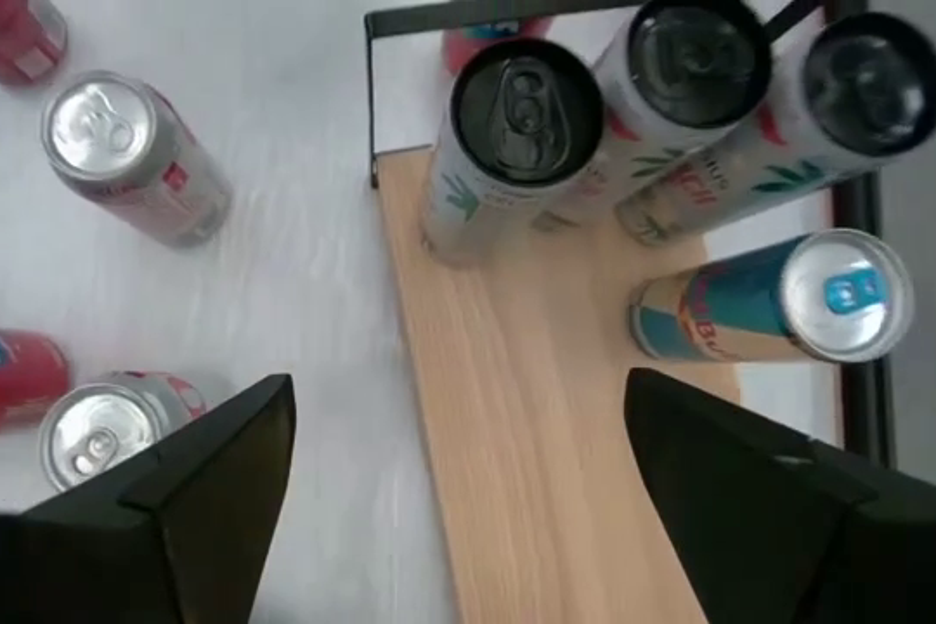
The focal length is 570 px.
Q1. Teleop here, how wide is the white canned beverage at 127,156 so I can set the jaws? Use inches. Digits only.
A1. 2.3

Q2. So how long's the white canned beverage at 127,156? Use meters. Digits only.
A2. 0.122

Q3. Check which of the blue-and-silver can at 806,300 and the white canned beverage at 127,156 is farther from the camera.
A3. white canned beverage

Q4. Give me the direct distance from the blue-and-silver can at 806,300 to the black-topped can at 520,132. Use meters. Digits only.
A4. 0.132

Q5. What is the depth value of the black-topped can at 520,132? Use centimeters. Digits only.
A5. 19.4

